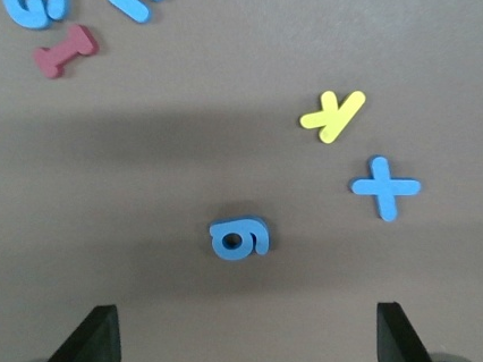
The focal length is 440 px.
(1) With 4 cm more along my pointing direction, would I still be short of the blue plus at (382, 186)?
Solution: Yes
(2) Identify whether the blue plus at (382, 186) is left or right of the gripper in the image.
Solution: Right
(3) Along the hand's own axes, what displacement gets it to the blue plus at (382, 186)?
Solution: 7.0 cm to the right / 3.1 cm up / 8.3 cm forward
